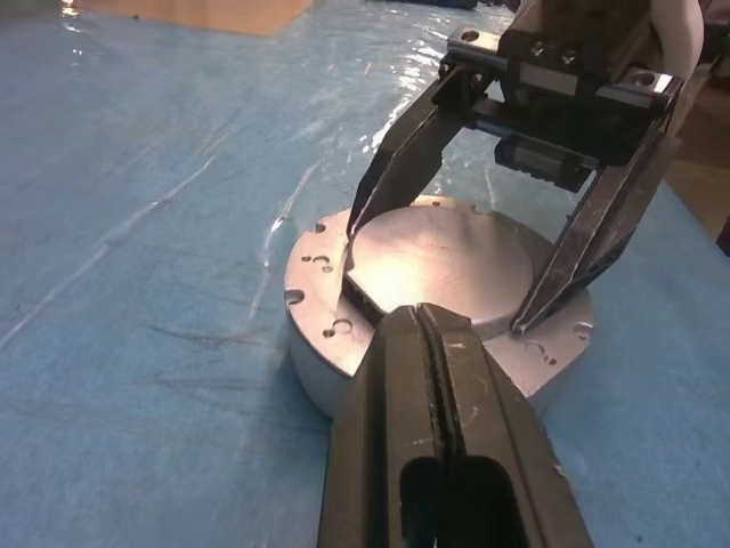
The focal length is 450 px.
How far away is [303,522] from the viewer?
0.381 feet

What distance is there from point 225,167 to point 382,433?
0.749ft

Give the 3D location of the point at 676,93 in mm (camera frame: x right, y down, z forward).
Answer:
(91, -55, 130)

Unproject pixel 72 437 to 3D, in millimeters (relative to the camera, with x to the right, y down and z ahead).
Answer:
(-85, 46, 127)

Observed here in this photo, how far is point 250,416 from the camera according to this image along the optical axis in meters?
0.138

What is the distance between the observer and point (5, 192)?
0.219 metres

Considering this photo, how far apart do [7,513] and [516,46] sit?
0.193 m

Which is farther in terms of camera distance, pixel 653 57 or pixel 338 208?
pixel 338 208

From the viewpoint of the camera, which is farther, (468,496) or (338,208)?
(338,208)

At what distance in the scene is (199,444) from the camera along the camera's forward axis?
12.9cm

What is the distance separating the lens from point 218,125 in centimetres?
30.0

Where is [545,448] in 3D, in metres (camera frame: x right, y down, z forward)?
(0.026, 0.024, 0.064)

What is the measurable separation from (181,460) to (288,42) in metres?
0.475

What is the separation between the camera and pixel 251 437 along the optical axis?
0.132 metres

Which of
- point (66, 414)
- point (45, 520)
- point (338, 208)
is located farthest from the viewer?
point (338, 208)

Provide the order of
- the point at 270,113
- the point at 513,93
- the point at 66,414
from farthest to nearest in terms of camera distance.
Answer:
the point at 270,113, the point at 513,93, the point at 66,414

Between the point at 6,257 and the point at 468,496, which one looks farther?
the point at 6,257

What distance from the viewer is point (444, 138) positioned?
6.70 inches

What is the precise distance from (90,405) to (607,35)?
0.191 metres

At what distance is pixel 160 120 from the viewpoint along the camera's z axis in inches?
11.78

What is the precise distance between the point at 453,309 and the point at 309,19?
0.589 metres

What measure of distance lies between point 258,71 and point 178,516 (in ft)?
1.248

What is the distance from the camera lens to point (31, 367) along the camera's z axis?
0.471 ft
